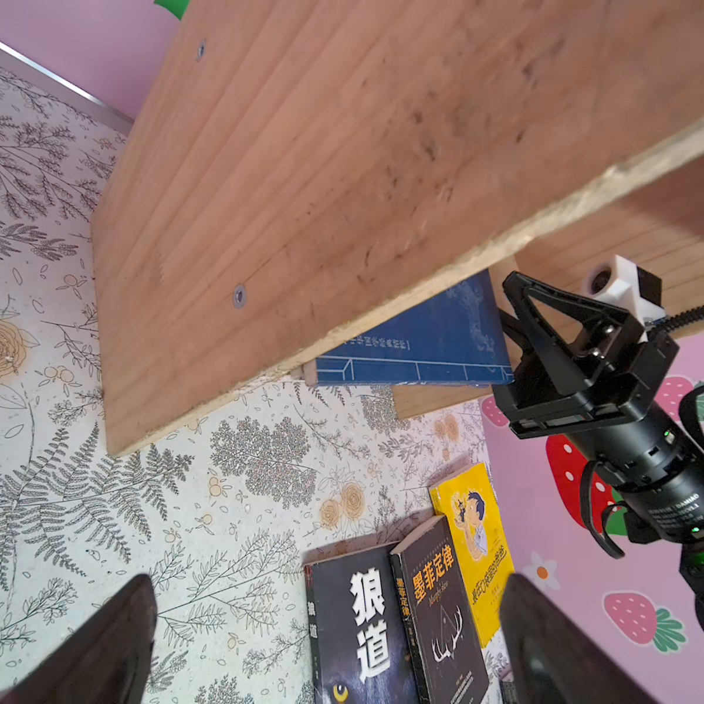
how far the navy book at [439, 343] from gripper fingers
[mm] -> Estimated at 159 millimeters.
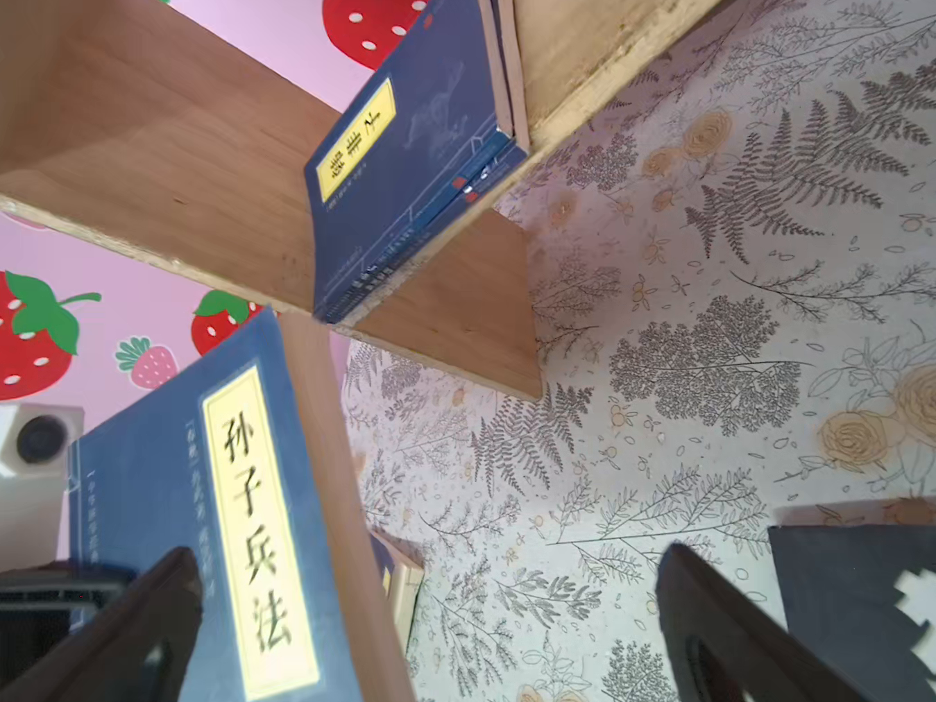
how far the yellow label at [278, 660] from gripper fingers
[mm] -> Estimated at 72 millimeters.
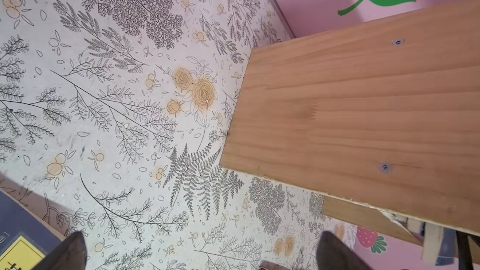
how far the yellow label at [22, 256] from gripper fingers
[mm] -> Estimated at 204 millimeters.
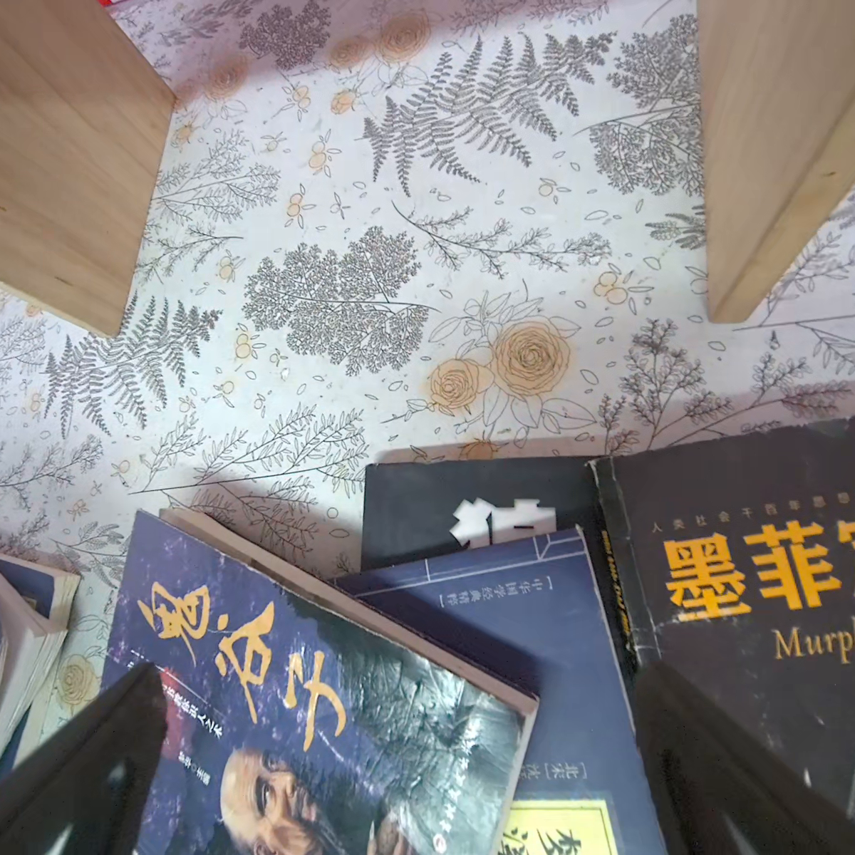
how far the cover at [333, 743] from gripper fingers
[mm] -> Estimated at 129 millimeters.
